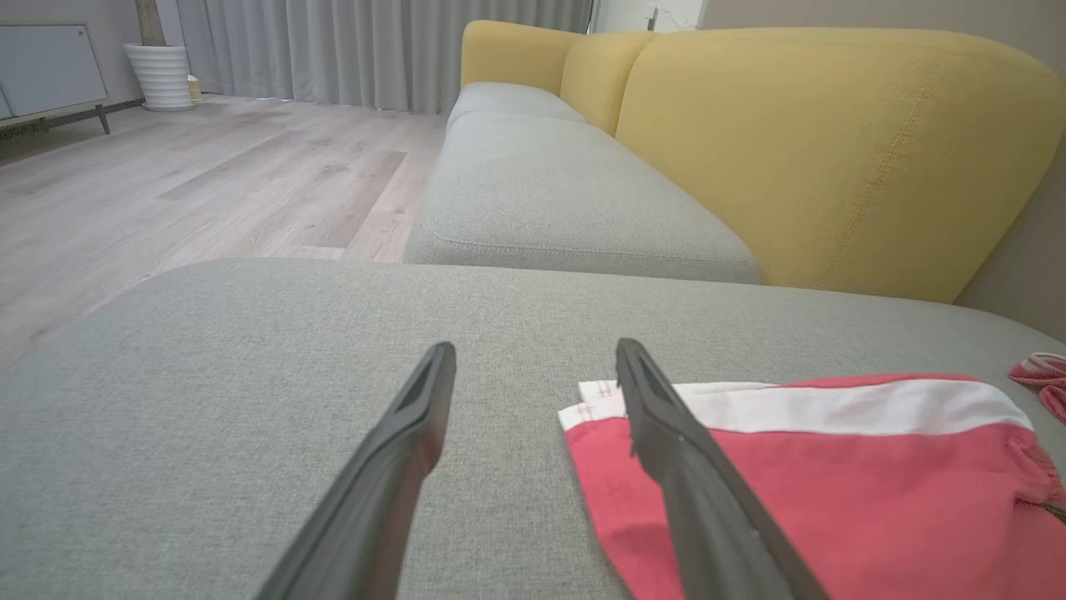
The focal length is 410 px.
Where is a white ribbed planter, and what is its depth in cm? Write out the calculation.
Position in the image: (161, 63)
Edges: (138, 79), (188, 72)
Apparent size = sqrt((188 - 138)^2 + (79 - 72)^2) = 50 px
True size ≈ 28.4 cm
Distance from the camera = focal length * true size / apparent size = 410 * 28.4 / 50 = 232.9 cm
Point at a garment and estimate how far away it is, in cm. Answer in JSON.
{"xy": [897, 469], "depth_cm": 21.0}
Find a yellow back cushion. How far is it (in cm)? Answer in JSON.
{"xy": [860, 140], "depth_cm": 53.8}
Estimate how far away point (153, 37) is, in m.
2.33
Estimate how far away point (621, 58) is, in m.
1.48
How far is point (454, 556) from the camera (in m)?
0.18
